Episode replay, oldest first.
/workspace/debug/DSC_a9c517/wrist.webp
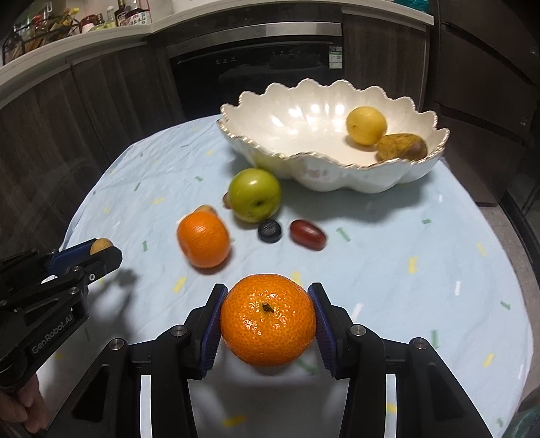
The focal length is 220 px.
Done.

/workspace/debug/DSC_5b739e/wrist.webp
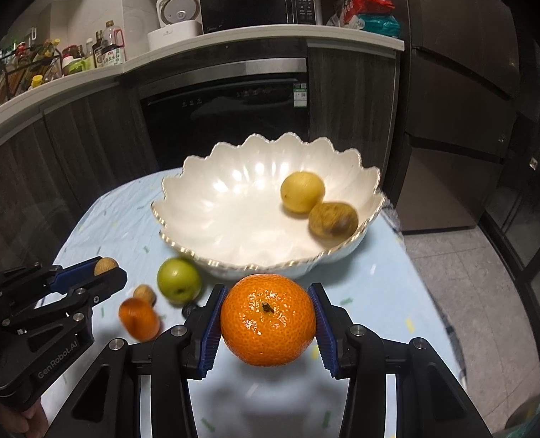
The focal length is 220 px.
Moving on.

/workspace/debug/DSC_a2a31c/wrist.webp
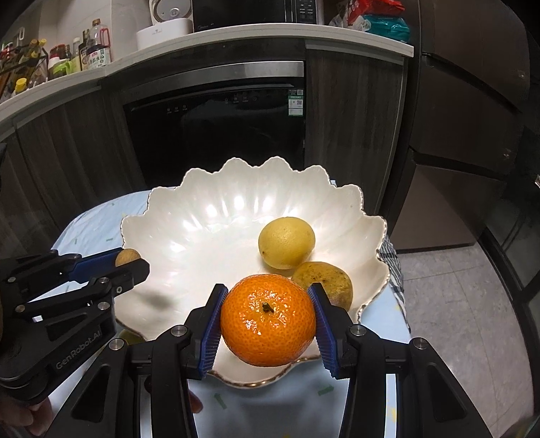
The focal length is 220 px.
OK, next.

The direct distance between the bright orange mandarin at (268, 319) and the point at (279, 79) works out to 63.8 centimetres.
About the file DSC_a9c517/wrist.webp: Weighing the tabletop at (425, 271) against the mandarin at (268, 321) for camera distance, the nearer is the mandarin.
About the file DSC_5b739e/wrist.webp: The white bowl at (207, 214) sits 30.6 centimetres from the camera.
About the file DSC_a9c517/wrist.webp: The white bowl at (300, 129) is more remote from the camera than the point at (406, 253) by 16.4 centimetres.
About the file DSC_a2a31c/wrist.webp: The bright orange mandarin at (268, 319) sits 8.2 centimetres from the camera.
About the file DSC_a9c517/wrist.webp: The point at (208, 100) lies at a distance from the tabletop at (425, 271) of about 81.8 centimetres.
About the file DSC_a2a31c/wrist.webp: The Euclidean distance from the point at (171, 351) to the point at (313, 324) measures 6.2 centimetres.
